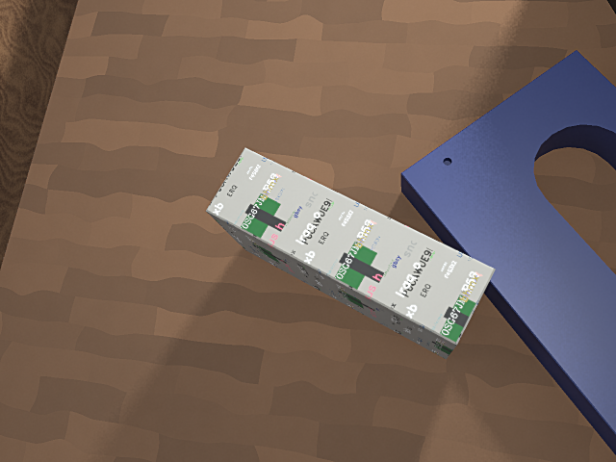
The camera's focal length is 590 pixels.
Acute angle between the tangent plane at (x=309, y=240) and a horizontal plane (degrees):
0
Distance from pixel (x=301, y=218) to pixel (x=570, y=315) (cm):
14.1
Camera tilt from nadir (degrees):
19
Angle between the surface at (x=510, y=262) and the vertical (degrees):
90
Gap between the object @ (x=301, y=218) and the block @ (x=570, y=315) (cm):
0.6
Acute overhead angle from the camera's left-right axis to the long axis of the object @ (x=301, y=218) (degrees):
30
